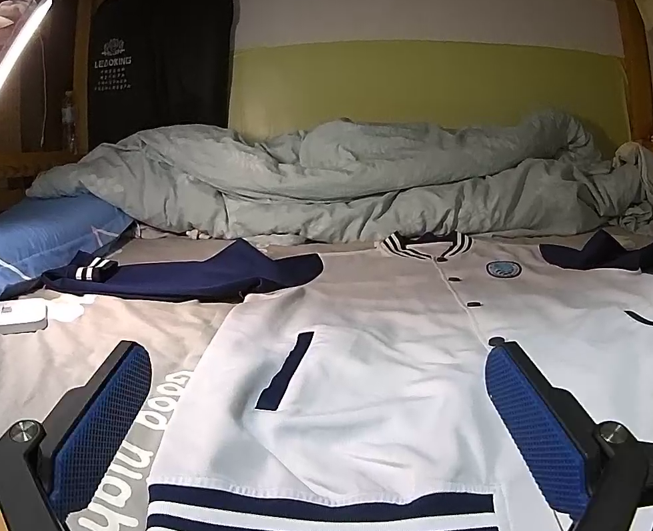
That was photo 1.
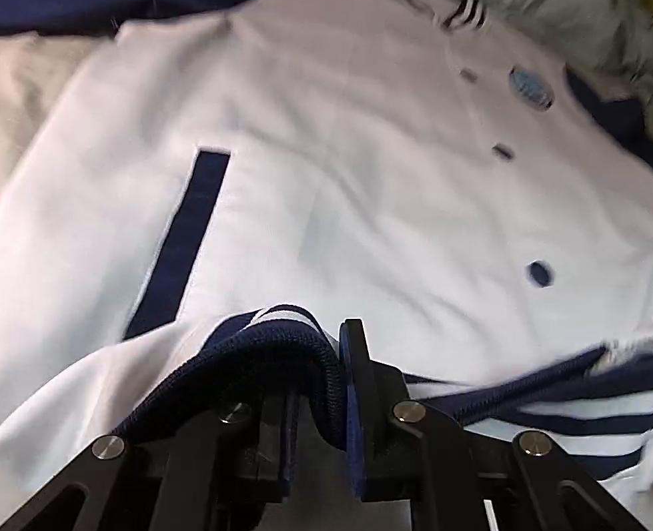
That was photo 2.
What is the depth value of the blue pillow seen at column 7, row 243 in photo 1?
523 mm

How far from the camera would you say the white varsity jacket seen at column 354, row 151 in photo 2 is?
249 mm

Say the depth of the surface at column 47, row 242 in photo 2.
139 mm

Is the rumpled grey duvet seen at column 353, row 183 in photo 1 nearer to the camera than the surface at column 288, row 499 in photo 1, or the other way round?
the surface at column 288, row 499 in photo 1

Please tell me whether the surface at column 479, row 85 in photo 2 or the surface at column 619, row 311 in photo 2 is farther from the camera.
the surface at column 479, row 85 in photo 2

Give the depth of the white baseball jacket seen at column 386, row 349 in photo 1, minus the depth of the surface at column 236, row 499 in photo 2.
343 mm

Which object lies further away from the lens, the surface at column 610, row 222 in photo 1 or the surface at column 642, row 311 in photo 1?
the surface at column 610, row 222 in photo 1

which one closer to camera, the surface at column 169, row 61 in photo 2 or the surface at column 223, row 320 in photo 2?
the surface at column 223, row 320 in photo 2

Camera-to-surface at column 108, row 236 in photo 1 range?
838 mm

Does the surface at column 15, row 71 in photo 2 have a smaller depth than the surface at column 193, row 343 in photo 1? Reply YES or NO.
YES

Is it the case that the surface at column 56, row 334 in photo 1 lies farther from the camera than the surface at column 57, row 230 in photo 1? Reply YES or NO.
NO

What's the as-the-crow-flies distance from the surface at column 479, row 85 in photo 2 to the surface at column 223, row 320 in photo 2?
337 mm

